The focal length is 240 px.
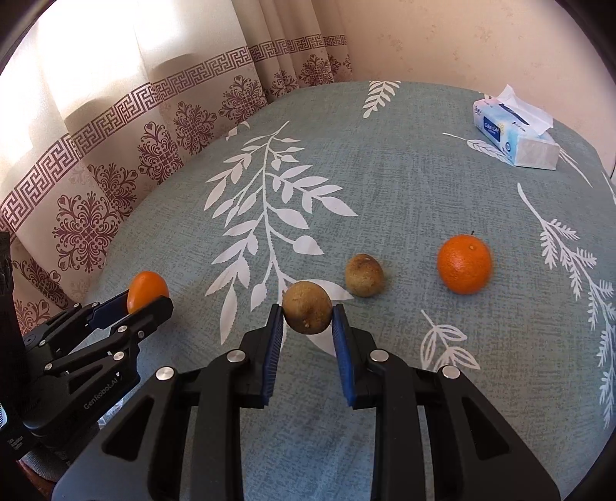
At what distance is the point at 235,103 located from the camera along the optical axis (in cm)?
46.6

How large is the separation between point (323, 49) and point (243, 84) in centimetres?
33.7

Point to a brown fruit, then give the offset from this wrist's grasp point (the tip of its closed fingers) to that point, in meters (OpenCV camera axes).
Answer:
(307,311), offset (0.000, -0.008, -0.017)

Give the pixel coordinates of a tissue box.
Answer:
(514,133)

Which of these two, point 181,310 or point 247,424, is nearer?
point 247,424

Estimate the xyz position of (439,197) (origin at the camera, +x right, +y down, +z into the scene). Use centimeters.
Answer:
(12.4, -5.1, 19.1)

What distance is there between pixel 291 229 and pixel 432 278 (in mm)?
126

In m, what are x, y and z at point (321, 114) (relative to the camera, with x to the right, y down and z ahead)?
(0.029, -0.248, 0.372)

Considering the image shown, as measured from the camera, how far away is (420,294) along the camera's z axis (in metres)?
0.144

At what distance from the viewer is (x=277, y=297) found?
0.560 ft

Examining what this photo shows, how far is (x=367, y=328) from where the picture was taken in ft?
0.463

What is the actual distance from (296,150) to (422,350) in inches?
10.86

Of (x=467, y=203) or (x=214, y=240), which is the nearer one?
(x=467, y=203)

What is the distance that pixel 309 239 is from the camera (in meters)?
0.198

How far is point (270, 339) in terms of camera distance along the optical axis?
89 millimetres

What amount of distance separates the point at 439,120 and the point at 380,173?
0.186 m

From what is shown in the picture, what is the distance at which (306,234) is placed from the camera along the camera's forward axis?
7.97 inches

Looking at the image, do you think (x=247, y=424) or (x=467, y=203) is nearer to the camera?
(x=247, y=424)

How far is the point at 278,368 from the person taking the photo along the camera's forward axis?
13.8 cm
